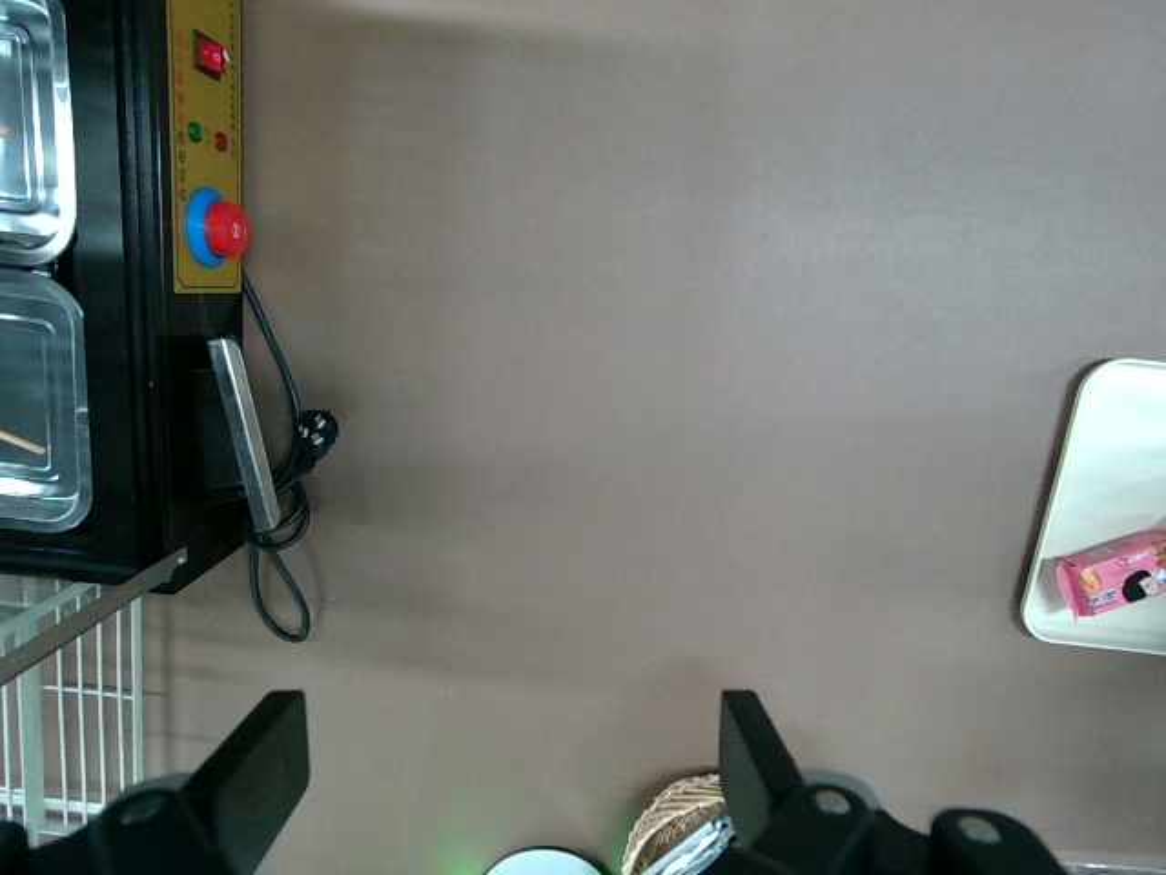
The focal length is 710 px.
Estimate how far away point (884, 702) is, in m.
0.653
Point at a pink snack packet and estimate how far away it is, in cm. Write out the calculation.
Pixel: (1119, 573)
Edge pixels: (1106, 541), (1126, 604)
Apparent size = sqrt((1126 - 1106)**2 + (604 - 541)**2) = 66 px
Physical size ~ 5.2 cm
Depth = focal length * physical size / apparent size = 710 * 5.2 / 66 = 55.9 cm
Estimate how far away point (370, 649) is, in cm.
66.6
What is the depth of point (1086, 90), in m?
0.535
